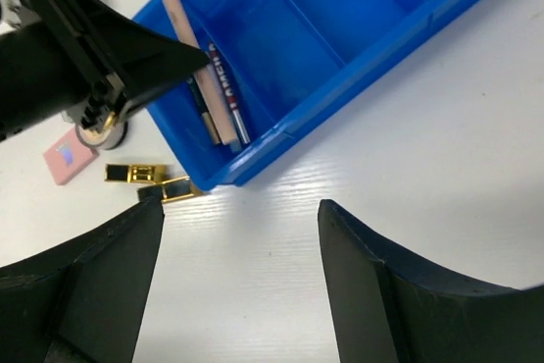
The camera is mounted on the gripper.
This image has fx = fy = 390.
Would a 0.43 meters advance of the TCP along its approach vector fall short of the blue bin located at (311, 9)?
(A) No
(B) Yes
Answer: (A)
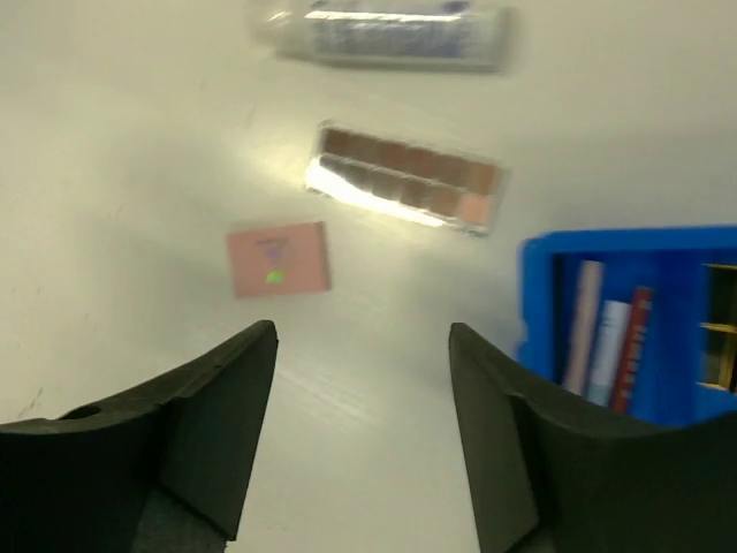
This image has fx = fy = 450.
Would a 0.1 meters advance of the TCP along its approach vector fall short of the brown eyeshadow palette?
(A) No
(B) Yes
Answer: (B)
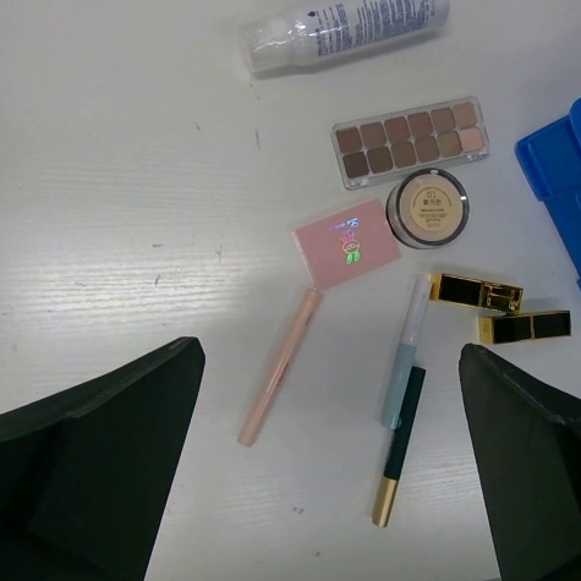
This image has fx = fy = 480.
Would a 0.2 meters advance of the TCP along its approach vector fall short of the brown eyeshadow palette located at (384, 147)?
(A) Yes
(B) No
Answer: (A)
